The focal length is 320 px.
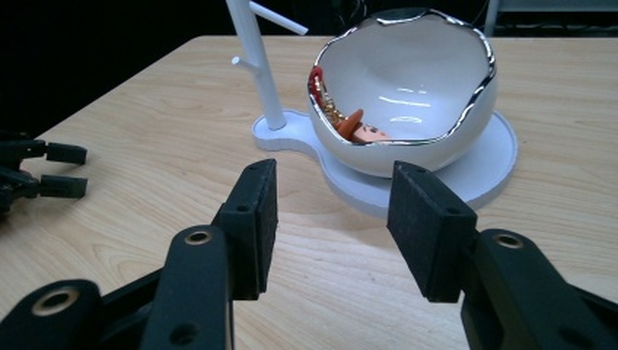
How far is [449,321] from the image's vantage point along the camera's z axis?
0.187 m

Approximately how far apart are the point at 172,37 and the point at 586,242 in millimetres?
1247

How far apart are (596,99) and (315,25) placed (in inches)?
56.07

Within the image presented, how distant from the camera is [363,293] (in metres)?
0.210

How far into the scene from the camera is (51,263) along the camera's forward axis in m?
0.292

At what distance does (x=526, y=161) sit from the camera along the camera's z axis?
0.853 feet

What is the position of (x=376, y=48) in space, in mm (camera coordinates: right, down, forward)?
(58, -107, 266)

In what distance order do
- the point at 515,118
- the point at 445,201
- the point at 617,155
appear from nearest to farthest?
the point at 445,201
the point at 617,155
the point at 515,118

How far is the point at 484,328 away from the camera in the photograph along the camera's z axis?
67 millimetres

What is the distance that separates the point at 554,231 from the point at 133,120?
20.10 inches

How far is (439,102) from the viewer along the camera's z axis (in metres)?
0.270

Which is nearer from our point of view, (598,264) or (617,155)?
(598,264)

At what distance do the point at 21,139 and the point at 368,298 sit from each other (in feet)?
1.383

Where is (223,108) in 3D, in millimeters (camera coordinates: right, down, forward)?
(-115, -92, 433)

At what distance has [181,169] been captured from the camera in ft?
1.157

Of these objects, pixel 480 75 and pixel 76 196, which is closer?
pixel 480 75

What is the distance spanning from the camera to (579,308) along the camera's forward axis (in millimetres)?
53

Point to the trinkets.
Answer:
(349, 121)
